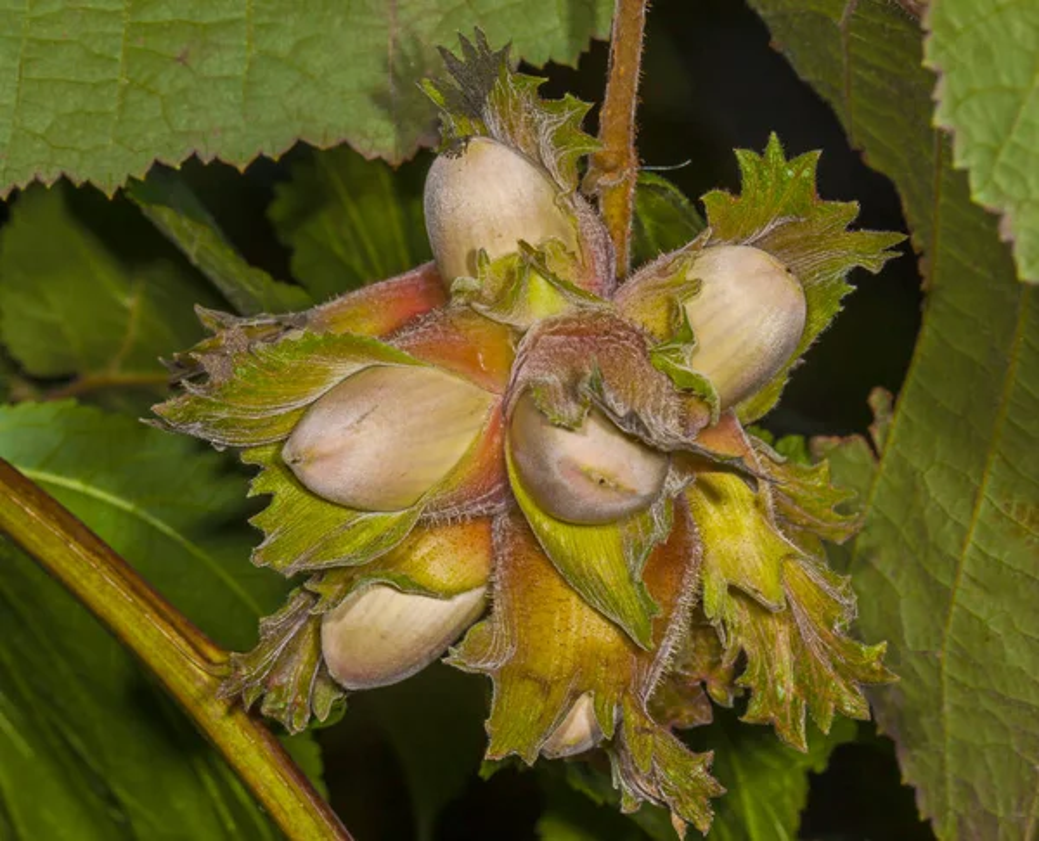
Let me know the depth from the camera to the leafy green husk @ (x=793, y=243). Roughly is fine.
24 centimetres.

